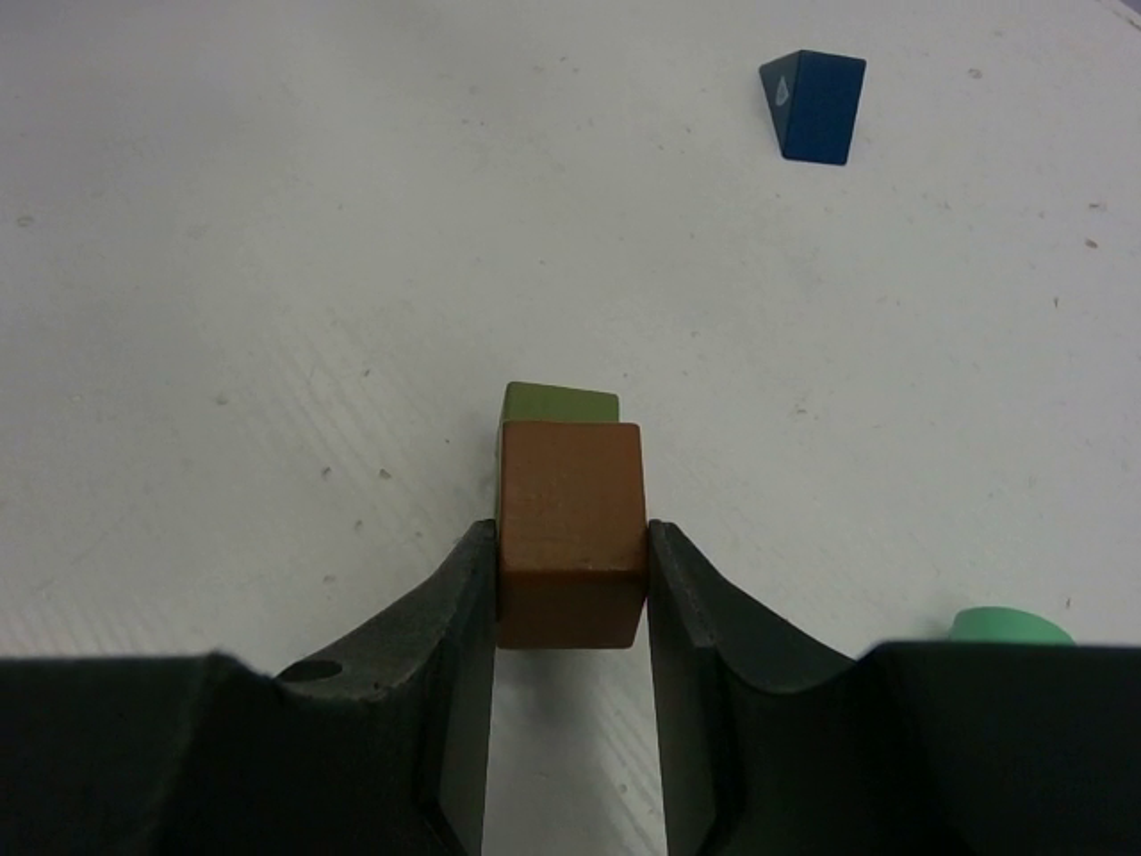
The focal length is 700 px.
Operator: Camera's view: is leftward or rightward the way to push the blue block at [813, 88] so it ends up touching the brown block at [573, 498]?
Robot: leftward
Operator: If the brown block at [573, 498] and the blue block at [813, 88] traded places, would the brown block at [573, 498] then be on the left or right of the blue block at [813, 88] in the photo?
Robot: right
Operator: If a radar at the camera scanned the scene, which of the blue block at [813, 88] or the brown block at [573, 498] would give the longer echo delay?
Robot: the blue block
